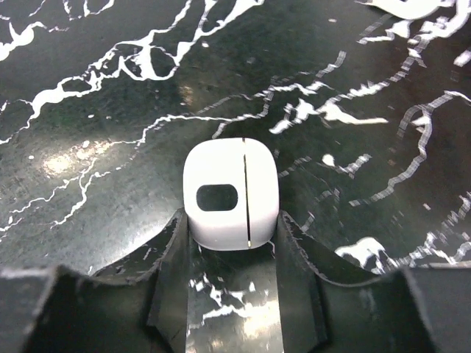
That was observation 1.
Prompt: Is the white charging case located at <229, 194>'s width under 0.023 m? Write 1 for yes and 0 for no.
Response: 0

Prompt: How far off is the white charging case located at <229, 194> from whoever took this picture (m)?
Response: The depth is 0.128 m.

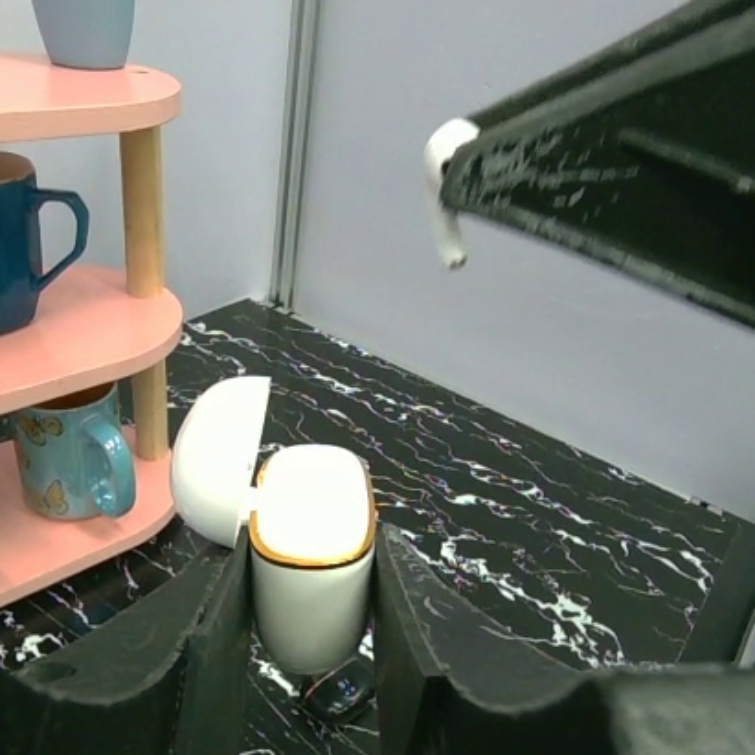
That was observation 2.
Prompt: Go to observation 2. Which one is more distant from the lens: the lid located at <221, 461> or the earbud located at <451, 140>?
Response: The earbud is farther.

